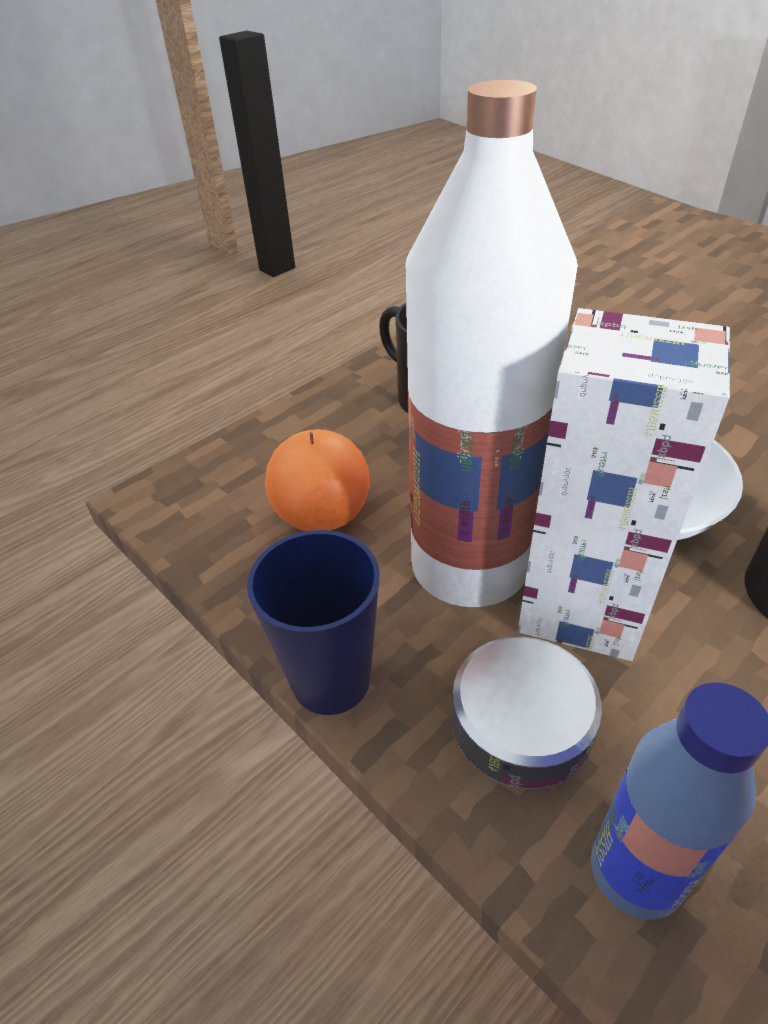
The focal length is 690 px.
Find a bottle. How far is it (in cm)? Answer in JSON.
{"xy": [484, 354], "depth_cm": 34.7}
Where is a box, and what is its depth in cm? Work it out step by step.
Location: (620, 473)
Edges: (542, 472), (692, 495)
Apparent size = sqrt((692 - 542)**2 + (495 - 472)**2) = 152 px
Real size ~ 7.5 cm
Distance from the camera = focal length * real size / apparent size = 690 * 7.5 / 152 = 34.0 cm
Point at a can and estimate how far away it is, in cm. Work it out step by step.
Location: (525, 712)
Edges: (527, 637), (527, 788)
Apparent size = 788 - 637 = 151 px
Real size ~ 8.7 cm
Distance from the camera = focal length * real size / apparent size = 690 * 8.7 / 151 = 39.8 cm
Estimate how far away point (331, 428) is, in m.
0.646
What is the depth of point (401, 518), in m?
0.556
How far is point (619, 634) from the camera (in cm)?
43.7
